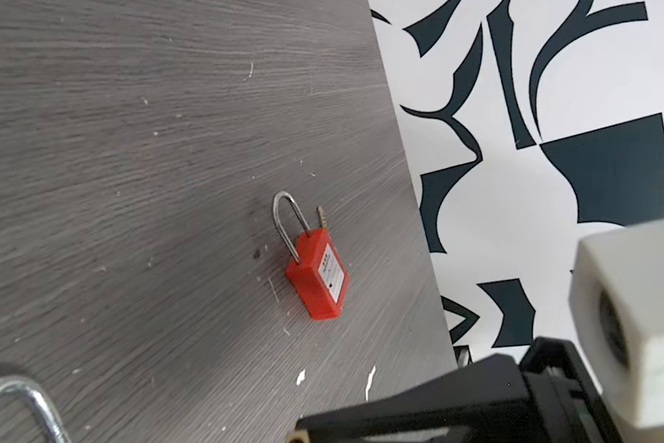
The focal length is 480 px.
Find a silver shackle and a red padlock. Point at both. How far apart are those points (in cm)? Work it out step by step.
Silver shackle: pixel (18, 386), depth ≈ 15.5 cm
Red padlock: pixel (317, 273), depth ≈ 31.4 cm
Difference in the image plane ≈ 9.7 cm
Depth difference = 31.4 - 15.5 = 15.9 cm
Straight-line distance = √(difference in the image plane² + depth difference²) = √(9.7² + 15.9²) = 18.6 cm
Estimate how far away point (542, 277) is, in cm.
67.2
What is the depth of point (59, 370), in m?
0.171
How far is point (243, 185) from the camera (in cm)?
29.2
